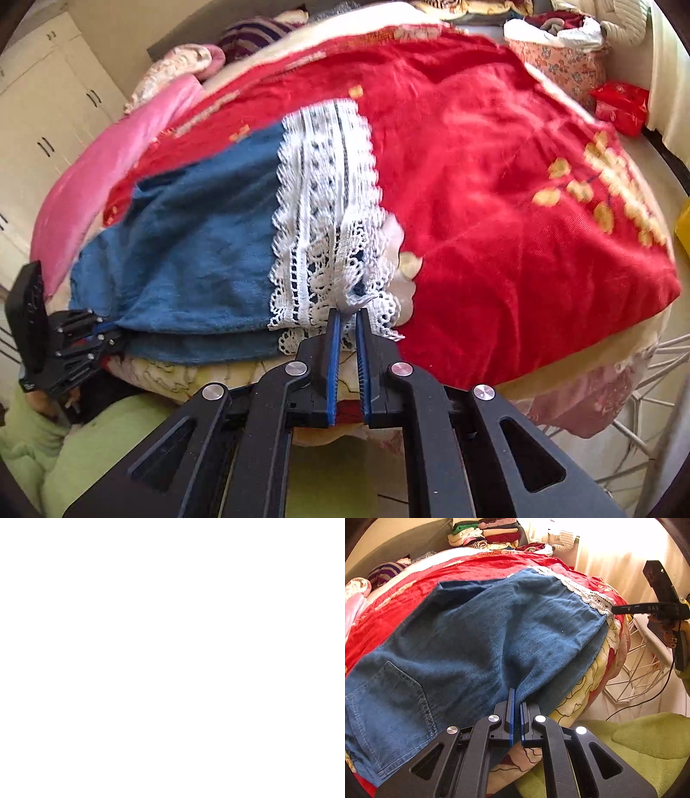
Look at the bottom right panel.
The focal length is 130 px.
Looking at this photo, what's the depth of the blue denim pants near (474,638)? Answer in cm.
12.9 cm

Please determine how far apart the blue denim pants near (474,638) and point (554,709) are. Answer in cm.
10.5 cm

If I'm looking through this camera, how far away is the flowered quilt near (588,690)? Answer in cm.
14.6 cm

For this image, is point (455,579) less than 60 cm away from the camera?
yep

